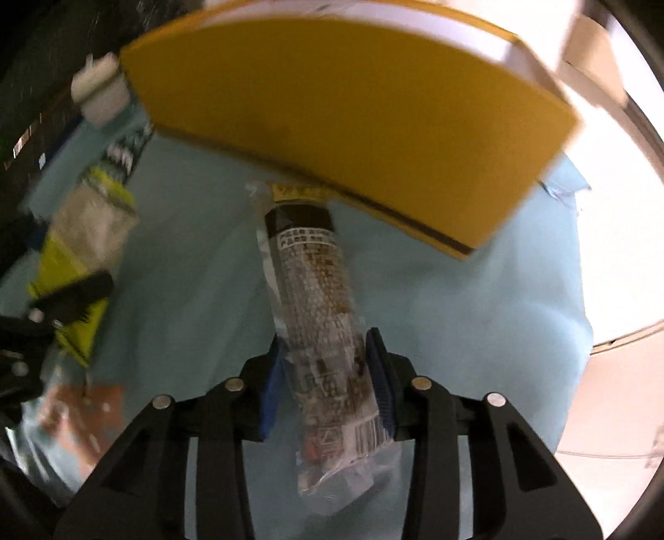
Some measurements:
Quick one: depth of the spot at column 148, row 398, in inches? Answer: The depth is 4.6 in.
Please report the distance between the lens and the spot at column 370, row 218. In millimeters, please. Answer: Roughly 162 mm.
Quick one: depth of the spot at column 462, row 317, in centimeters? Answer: It's 13.5 cm away.
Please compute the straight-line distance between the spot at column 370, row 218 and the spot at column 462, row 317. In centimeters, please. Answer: Close to 8.5 cm.
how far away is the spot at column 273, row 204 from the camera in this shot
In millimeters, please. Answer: I'd estimate 128 mm.
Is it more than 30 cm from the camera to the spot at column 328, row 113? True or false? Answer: False.
